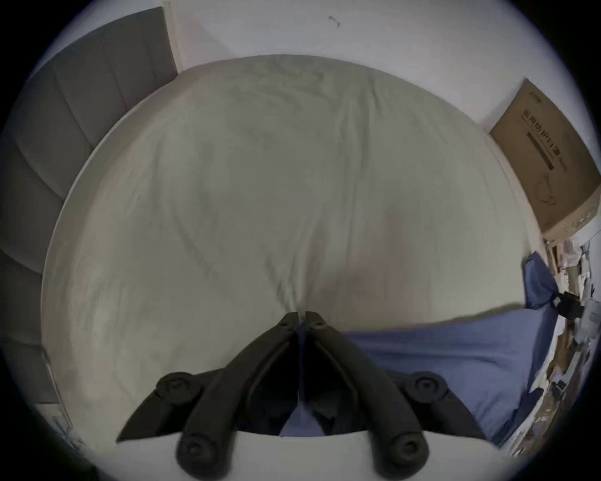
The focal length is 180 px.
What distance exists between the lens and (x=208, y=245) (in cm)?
12.2

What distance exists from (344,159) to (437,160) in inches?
6.33

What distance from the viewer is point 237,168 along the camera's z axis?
15.2 centimetres

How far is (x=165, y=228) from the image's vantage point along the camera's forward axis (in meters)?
0.12

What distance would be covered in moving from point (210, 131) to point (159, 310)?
20.4 centimetres

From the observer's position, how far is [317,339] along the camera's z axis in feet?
0.25

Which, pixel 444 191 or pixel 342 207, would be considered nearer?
pixel 342 207

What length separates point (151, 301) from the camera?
0.10 meters

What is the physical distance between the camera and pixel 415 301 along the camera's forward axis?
11.8 cm

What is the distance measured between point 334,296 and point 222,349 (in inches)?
3.33

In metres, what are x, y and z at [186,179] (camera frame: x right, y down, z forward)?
(-0.112, -0.060, 0.145)

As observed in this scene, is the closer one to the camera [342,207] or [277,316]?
[277,316]

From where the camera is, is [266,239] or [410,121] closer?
[266,239]

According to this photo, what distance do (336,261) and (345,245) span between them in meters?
0.01

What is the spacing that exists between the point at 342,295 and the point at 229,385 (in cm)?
9.0

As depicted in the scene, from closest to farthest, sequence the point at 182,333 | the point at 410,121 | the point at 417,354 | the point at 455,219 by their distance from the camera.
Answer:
the point at 182,333, the point at 417,354, the point at 455,219, the point at 410,121

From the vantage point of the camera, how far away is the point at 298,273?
0.395 feet

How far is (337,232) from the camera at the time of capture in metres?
0.13

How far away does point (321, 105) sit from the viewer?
8.33 inches

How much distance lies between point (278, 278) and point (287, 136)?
152 mm

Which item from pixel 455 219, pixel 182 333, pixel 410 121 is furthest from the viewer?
pixel 410 121

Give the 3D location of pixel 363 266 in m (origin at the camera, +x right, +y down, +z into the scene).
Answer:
(0.046, 0.018, 0.126)

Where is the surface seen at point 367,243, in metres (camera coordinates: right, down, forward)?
(0.052, 0.001, 0.133)
